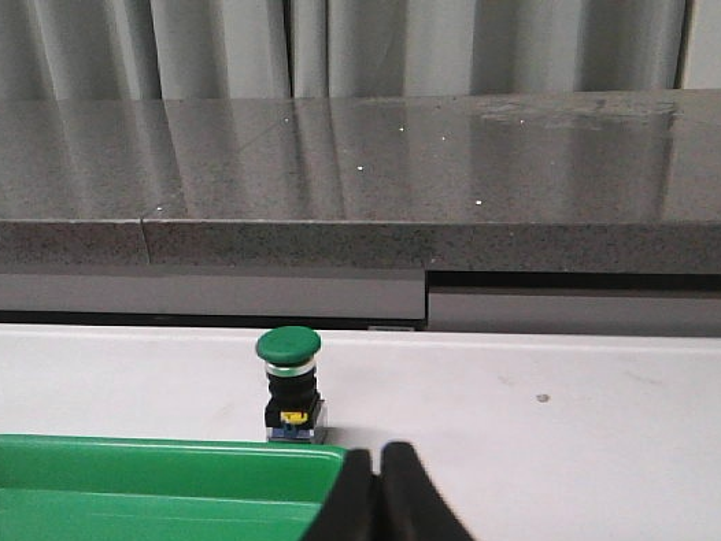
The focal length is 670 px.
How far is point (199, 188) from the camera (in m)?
0.614
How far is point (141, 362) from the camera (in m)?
0.532
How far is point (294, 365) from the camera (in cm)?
38.3
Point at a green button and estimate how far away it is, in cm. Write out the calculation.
Position in the image: (287, 345)
Edge pixels: (257, 345), (320, 345)
Apparent span = 320 - 257 = 63 px
Real span ≈ 3.6 cm
Distance = focal length · real span / apparent span = 670 · 3.6 / 63 = 38.3 cm
